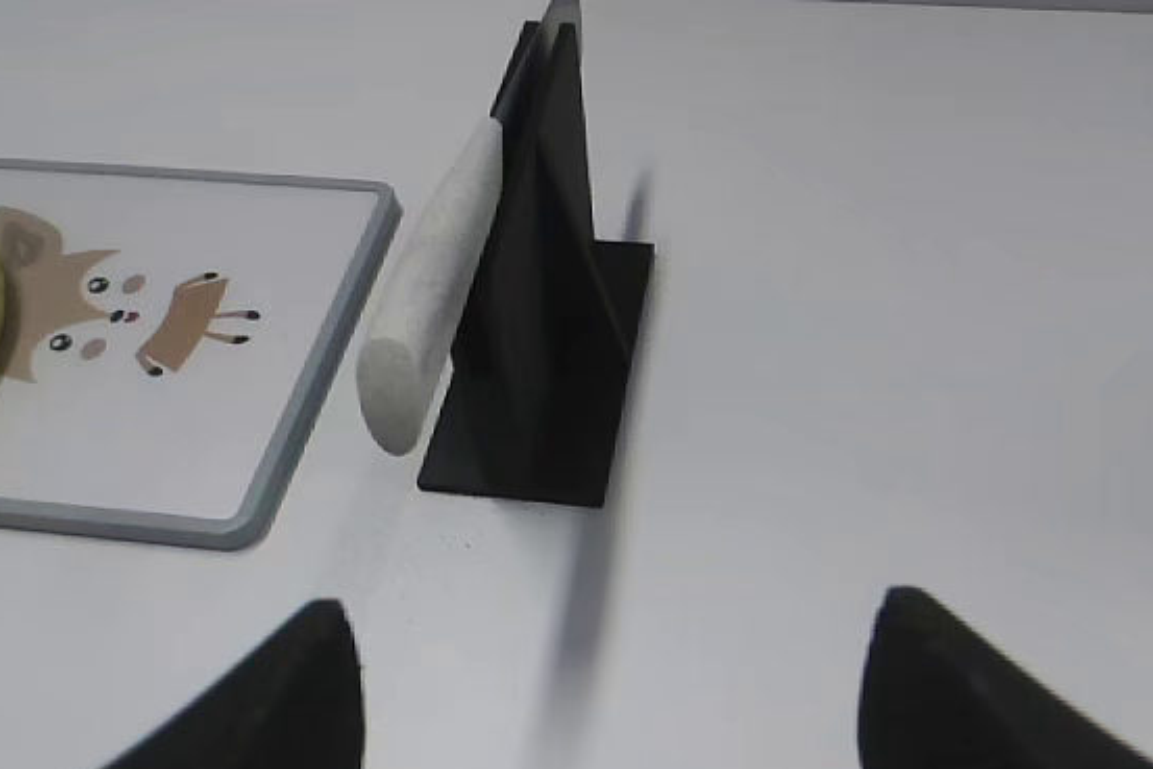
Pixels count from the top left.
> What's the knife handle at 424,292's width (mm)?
24 millimetres.
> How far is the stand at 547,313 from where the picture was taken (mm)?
416 millimetres.
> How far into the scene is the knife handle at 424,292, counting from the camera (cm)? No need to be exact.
29 centimetres.
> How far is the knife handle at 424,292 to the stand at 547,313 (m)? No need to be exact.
0.13 metres.
